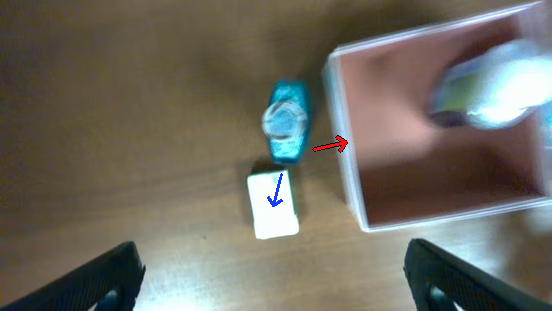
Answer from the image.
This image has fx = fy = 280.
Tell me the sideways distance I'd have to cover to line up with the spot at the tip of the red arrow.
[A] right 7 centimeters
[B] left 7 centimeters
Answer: A
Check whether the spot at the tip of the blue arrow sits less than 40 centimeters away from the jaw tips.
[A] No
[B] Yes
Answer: B
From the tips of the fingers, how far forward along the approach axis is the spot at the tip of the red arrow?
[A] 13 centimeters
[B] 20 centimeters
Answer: B
